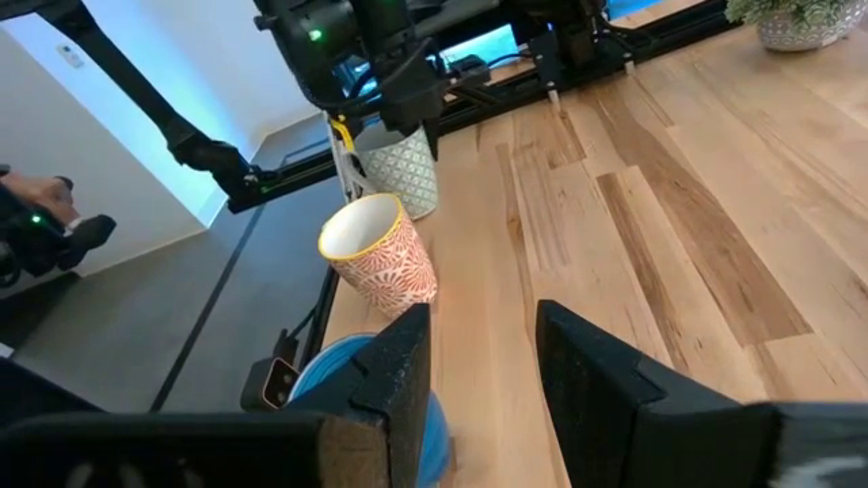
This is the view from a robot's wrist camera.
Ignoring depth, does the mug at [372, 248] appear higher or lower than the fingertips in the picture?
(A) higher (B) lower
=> A
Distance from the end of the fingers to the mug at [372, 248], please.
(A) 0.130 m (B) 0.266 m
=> B
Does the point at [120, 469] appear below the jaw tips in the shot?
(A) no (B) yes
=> B
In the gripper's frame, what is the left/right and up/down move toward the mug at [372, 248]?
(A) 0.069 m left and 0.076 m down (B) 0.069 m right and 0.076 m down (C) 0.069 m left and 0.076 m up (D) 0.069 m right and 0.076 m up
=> A
